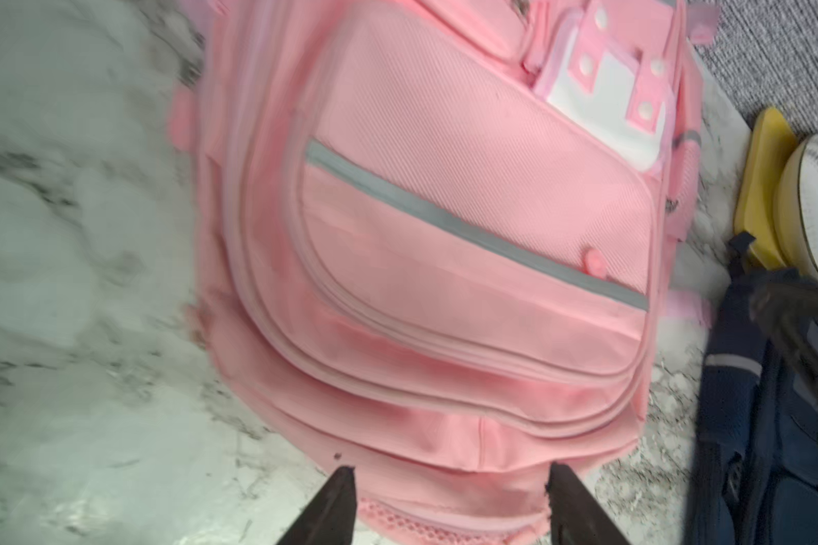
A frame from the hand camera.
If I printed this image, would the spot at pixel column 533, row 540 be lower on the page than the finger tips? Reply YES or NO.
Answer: YES.
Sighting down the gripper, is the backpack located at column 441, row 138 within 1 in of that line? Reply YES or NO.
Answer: NO.
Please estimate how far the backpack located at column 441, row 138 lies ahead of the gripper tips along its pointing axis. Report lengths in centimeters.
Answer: The backpack located at column 441, row 138: 10.8 cm.
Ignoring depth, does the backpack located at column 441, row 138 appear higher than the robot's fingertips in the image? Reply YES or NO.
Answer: YES.
